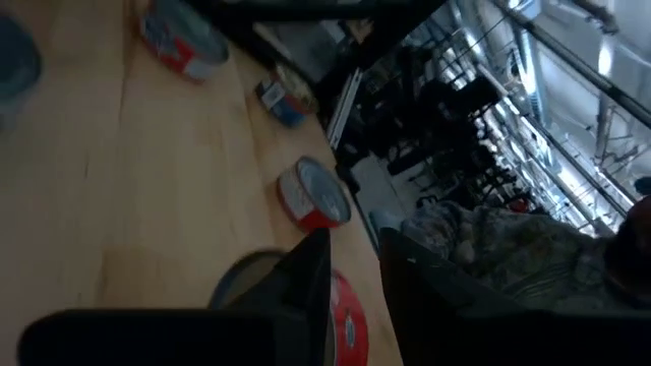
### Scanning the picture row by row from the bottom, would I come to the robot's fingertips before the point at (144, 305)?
No

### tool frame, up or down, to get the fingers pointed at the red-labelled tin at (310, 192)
Down

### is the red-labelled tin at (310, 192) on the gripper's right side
No

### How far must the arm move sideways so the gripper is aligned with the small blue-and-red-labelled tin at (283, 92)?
Left by 6.8 centimeters

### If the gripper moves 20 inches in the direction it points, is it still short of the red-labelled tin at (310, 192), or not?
No

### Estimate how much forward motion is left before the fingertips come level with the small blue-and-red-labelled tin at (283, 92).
Roughly 34.0 centimeters

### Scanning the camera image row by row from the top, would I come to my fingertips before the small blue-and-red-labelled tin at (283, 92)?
No

